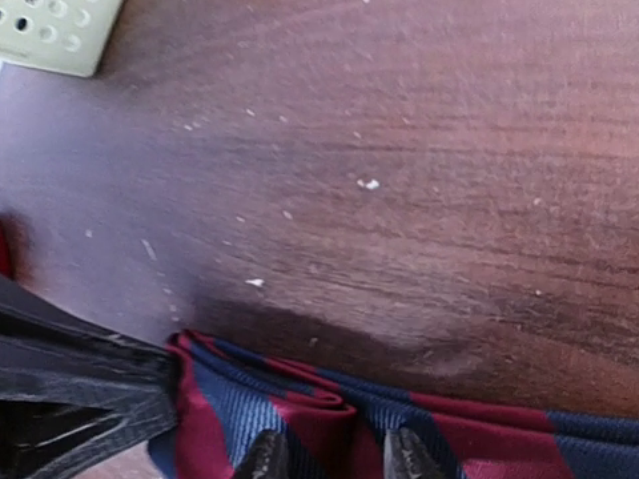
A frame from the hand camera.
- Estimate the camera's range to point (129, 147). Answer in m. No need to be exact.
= 0.19
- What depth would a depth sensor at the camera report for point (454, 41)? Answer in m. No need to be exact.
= 0.10
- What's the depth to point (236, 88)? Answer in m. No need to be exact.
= 0.15
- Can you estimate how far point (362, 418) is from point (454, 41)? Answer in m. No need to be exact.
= 0.10
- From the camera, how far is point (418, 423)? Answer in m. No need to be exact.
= 0.10
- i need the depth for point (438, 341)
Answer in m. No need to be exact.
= 0.10
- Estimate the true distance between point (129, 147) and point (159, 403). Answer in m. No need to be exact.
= 0.12
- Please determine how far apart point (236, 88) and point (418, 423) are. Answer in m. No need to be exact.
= 0.12
